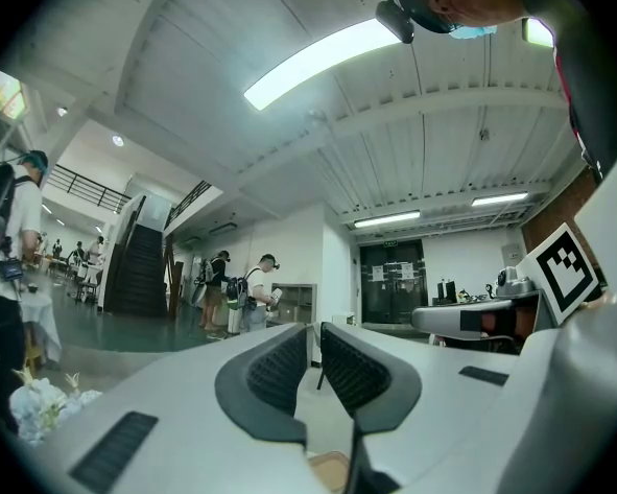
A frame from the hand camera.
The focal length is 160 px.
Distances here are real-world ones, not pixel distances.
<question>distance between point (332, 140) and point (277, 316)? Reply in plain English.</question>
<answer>That's roughly 9.4 feet.</answer>
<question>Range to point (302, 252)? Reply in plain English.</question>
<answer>9.8 feet from the camera.</answer>
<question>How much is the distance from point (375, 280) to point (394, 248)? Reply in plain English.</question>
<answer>About 4.1 feet apart.</answer>
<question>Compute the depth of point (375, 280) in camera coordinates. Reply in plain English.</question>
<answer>Depth: 16.0 feet.</answer>
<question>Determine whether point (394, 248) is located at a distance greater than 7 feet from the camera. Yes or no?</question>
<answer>Yes.</answer>
